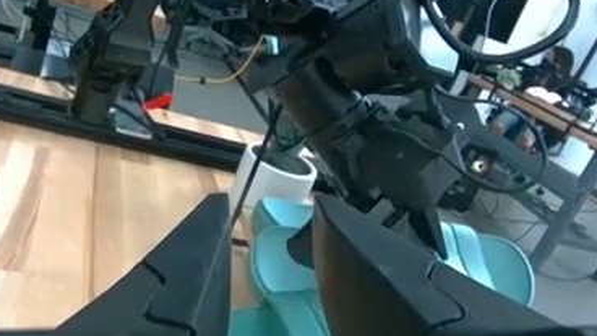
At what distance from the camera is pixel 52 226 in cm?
48.5

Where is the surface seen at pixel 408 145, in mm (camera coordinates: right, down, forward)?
(75, -17, 384)

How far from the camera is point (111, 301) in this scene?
63 mm

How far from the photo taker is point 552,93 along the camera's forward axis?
3656 mm

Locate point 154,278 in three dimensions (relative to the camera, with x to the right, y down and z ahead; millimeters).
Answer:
(-19, 14, 69)

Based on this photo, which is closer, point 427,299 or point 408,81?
point 427,299

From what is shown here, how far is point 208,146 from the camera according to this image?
76.6 centimetres

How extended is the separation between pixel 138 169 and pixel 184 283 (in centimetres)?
61.4

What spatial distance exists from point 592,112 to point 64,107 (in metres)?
3.617

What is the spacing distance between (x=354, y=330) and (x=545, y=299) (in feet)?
10.128

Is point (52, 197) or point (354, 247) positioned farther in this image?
point (52, 197)

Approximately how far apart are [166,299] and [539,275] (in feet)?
11.048

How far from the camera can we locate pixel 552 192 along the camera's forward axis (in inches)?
133.14

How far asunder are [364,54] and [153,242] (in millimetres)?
298

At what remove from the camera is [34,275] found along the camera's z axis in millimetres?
421

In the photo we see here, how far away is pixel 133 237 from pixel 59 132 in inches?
8.72

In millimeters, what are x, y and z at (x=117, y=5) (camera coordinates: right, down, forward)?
(-220, -197, 610)

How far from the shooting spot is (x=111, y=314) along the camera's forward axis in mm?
60

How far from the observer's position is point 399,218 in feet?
1.334

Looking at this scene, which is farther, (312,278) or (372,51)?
(312,278)

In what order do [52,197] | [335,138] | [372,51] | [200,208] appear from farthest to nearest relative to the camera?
[52,197], [335,138], [372,51], [200,208]

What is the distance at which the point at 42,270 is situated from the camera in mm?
429

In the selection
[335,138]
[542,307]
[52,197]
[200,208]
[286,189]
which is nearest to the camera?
[200,208]
